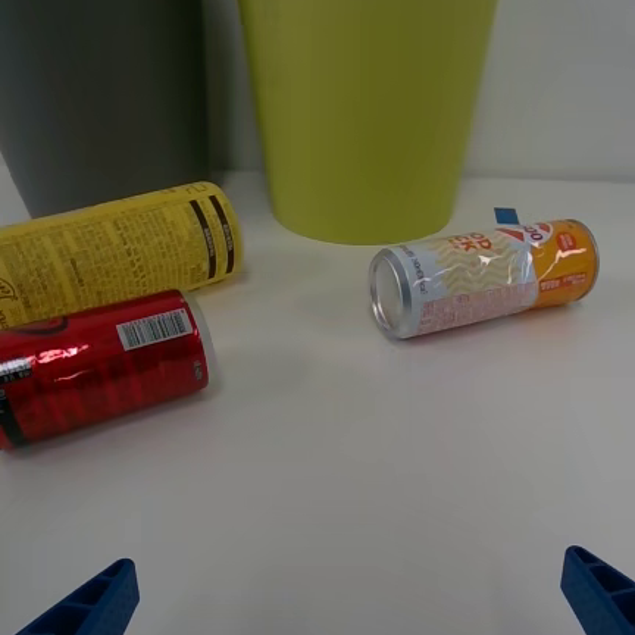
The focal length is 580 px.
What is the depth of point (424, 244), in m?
0.323
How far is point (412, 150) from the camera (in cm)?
40.5
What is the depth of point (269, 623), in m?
0.201
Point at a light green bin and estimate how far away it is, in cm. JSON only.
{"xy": [369, 80], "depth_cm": 36.6}
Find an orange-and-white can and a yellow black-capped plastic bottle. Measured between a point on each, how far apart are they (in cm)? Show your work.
Orange-and-white can: pixel (482, 277), depth ≈ 32.4 cm
Yellow black-capped plastic bottle: pixel (119, 250), depth ≈ 32.8 cm
Offset in the image plane ≈ 20.7 cm
Depth offset = 32.8 − 32.4 = 0.4 cm
Straight-line distance = √(offset in the image plane² + depth offset²) = √(20.7² + 0.4²) = 20.7 cm
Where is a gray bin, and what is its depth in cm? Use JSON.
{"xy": [100, 65], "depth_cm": 37.7}
